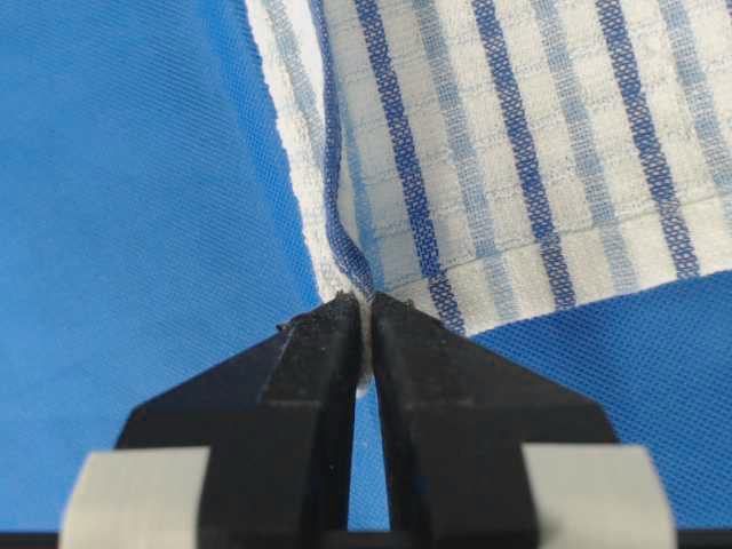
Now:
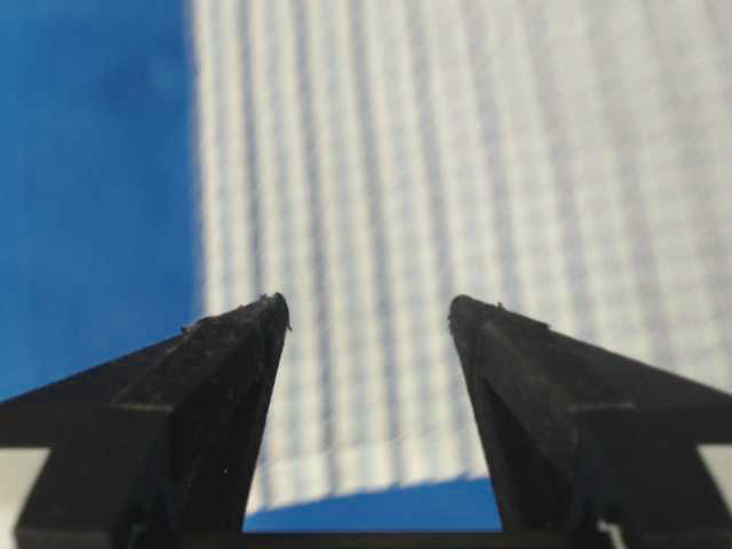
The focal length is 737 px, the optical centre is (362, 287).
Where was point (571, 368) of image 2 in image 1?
on the gripper
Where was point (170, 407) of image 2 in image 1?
on the gripper
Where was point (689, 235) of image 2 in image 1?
out of view
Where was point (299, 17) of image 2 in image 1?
out of view
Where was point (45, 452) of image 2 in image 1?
on the gripper
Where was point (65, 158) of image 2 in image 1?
out of view
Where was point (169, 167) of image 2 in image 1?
out of view
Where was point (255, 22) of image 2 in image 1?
out of view
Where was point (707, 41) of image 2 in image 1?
out of view
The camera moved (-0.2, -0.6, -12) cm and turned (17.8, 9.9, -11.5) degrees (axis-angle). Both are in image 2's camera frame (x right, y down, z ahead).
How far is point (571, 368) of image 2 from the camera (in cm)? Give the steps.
In image 1: it moves with the camera, so can't triangulate
Depth ≈ 10.2 cm
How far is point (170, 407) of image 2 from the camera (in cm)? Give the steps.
In image 1: it moves with the camera, so can't triangulate
Depth ≈ 8.6 cm
